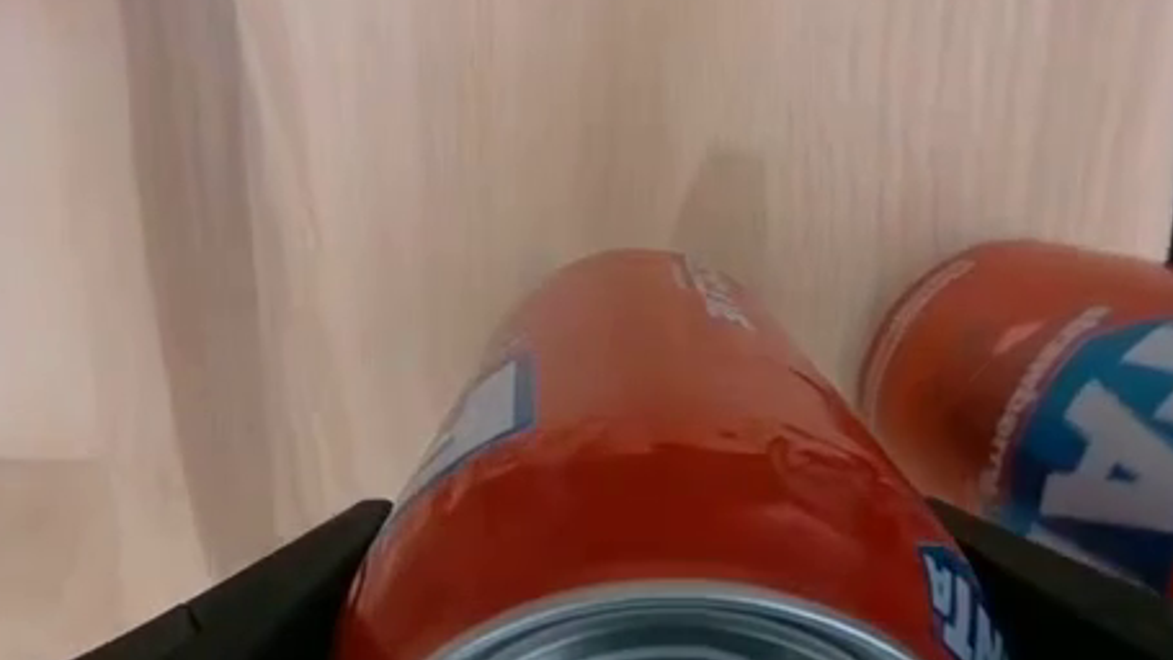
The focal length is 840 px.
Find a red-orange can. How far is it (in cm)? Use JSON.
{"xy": [671, 650], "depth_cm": 6.7}
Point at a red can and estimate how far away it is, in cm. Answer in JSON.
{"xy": [1145, 408], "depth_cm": 10.4}
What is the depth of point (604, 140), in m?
0.168
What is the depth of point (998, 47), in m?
0.167
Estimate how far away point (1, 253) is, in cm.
21.3
